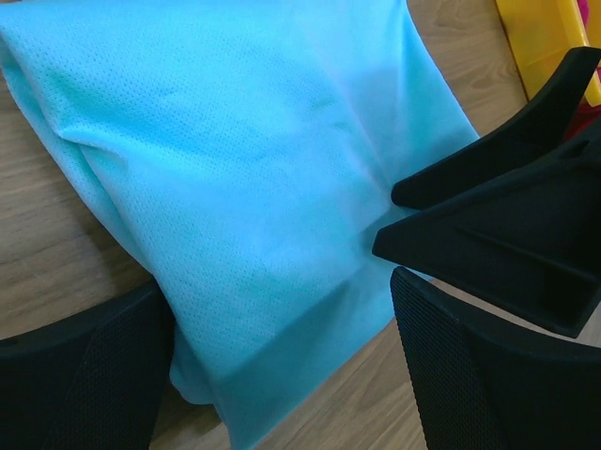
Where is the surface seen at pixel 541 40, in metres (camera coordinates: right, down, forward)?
(0.234, -0.185, 0.356)

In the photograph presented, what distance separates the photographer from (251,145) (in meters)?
0.15

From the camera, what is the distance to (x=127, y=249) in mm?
129

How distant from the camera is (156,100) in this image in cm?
12.9

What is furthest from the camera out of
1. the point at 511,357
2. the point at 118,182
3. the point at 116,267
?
the point at 116,267

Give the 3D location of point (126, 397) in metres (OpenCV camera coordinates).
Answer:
(-0.048, 0.045, 0.098)

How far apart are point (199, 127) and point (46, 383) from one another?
0.10 metres

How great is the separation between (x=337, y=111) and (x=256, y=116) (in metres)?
0.05

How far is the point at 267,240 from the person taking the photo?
0.15m

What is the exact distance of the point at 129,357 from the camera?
3.93 inches

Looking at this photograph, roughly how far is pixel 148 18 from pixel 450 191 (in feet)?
0.57

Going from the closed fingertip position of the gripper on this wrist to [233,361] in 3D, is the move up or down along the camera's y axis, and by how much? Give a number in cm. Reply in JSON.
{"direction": "down", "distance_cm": 2.8}

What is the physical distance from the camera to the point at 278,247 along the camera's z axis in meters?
0.15

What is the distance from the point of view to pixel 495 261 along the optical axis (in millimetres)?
140

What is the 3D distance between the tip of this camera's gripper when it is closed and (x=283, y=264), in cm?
0.5

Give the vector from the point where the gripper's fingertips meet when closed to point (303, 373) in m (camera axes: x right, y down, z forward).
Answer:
(0.007, 0.040, 0.001)

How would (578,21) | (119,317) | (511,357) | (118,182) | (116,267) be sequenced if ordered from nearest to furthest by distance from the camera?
1. (511,357)
2. (119,317)
3. (118,182)
4. (116,267)
5. (578,21)

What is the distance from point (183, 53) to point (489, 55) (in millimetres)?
328

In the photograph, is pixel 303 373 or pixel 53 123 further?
pixel 303 373

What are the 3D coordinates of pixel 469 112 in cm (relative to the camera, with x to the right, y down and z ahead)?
(14.3, -10.0, 31.4)

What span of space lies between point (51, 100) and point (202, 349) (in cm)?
9.2

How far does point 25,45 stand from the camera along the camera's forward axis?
10.8cm

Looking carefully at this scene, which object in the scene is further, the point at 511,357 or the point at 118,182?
the point at 118,182

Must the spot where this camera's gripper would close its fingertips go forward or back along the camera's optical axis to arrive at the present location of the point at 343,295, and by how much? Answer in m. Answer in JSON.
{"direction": "forward", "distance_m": 0.019}

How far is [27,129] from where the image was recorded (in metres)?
0.13

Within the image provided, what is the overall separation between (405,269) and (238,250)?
0.06 m
